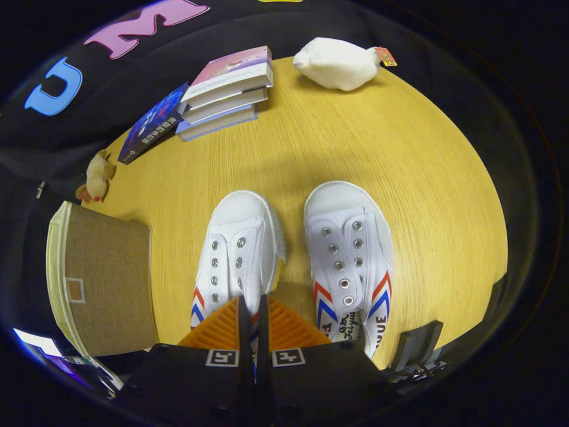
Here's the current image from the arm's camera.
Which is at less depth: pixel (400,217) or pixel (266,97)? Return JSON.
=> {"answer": "pixel (400,217)"}
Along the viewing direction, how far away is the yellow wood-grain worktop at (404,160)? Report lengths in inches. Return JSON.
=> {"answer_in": 8.4}
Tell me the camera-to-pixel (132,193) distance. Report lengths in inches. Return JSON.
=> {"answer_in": 13.6}
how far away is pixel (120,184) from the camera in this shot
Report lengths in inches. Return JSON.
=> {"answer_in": 14.9}
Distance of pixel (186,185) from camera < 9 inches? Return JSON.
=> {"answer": false}
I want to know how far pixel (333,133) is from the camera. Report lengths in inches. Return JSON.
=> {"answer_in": 10.0}
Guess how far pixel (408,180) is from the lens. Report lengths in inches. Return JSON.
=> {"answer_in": 8.0}
